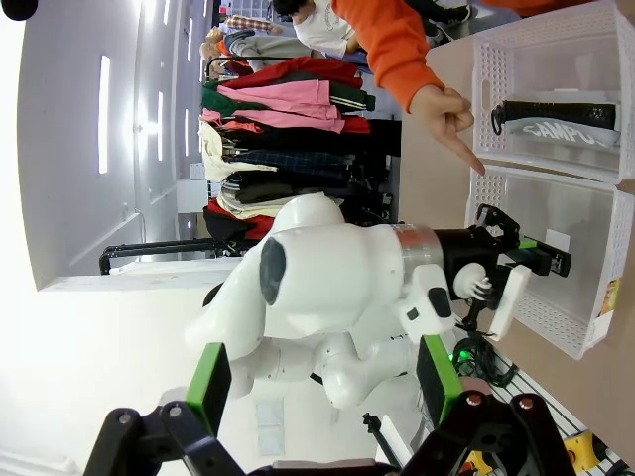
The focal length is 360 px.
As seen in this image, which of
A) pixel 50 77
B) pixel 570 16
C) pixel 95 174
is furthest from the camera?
pixel 95 174

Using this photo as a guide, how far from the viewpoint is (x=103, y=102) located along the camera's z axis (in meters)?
2.537

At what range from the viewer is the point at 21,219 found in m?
1.521

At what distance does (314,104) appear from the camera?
5.622 feet

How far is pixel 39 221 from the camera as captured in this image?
1.710m

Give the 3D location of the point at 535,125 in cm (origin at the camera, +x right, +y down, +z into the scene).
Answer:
(30.3, -16.4, 42.3)

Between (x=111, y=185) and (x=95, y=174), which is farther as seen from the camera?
(x=111, y=185)

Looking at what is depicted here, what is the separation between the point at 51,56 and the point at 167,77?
3.332 m

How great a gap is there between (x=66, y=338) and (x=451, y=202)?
7.157 feet

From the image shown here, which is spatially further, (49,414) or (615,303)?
(49,414)

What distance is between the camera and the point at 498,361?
2.568 feet

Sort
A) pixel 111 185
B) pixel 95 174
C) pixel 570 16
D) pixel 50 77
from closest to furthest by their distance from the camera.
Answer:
pixel 570 16, pixel 50 77, pixel 95 174, pixel 111 185

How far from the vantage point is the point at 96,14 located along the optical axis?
2066 mm

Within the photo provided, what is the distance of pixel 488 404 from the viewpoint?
0.092 metres

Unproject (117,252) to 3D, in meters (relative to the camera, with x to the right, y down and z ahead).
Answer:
(-1.266, 0.061, 2.019)

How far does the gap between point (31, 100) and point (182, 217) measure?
4418 mm

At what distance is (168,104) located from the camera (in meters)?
4.876

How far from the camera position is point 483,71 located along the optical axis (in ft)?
1.640

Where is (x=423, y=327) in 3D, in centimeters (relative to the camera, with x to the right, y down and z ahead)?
(10.5, 8.6, 34.7)

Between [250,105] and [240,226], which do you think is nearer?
[250,105]

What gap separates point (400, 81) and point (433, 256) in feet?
0.883

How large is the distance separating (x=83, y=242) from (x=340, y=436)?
2.413 m

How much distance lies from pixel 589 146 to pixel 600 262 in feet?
0.510
